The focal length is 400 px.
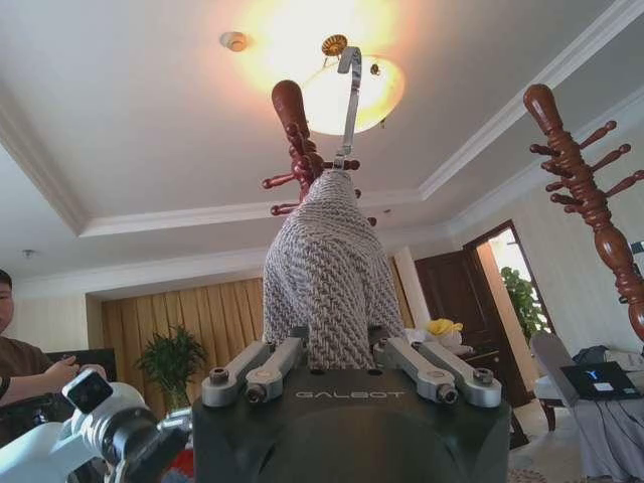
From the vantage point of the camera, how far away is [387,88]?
6.260ft

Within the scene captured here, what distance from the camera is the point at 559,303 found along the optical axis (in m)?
4.16

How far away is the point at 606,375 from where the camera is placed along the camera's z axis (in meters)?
2.40

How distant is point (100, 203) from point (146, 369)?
2.13 meters

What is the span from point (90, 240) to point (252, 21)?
2626 millimetres

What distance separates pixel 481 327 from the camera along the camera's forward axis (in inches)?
198.74

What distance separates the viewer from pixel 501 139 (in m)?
3.40

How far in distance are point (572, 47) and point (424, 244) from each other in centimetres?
315.8

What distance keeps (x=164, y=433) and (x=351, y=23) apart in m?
2.09

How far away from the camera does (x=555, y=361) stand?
2.69 m

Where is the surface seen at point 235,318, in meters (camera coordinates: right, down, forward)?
(-1.059, 0.964, 5.119)

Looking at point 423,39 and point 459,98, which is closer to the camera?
point 423,39

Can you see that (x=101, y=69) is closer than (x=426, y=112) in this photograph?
Yes

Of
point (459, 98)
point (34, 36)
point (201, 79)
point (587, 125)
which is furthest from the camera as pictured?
point (587, 125)

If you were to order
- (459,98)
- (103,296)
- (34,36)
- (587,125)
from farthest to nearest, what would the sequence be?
(103,296)
(587,125)
(459,98)
(34,36)

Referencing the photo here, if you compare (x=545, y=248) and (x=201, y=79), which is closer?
(x=201, y=79)

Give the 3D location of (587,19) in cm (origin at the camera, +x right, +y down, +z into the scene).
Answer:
(164.2, -137.1, 237.9)

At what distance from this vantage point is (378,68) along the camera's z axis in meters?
1.78

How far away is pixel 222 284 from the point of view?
522.7 centimetres

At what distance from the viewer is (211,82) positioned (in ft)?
7.13

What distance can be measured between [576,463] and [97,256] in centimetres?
440.4

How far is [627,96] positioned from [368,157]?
7.026 feet

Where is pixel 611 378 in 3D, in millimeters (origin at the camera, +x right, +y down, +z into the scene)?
(1802, 826, 2392)
